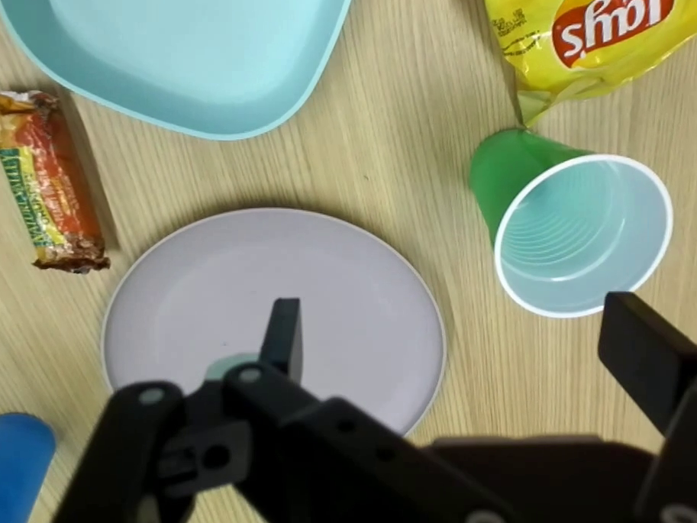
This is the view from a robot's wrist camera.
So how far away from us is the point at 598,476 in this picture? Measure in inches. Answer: I'd say 3.5 inches.
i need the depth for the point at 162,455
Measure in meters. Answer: It's 0.098 meters away.
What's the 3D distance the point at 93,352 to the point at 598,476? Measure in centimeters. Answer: Roughly 42.7 centimeters.
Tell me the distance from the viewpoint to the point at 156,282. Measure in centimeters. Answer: 40.6 centimeters, roughly.
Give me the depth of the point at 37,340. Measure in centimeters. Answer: 43.0 centimeters, roughly.
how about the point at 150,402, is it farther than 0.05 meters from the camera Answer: Yes.
